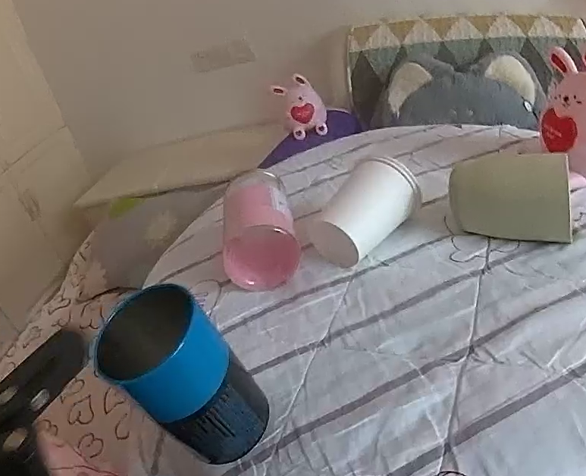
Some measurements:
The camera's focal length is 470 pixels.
pixel (x=134, y=154) vs pixel (x=522, y=360) nearer = pixel (x=522, y=360)
farther from viewpoint pixel (x=27, y=320) vs pixel (x=236, y=5) = pixel (x=27, y=320)
depth of pixel (x=169, y=369) (metres) = 0.215
depth diff pixel (x=85, y=429) - pixel (x=526, y=377) (metres) = 0.679
pixel (x=522, y=360) ↔ pixel (x=236, y=5) distance (metres) = 1.529
est. distance pixel (x=85, y=429) to pixel (x=134, y=154) (metres) = 1.377
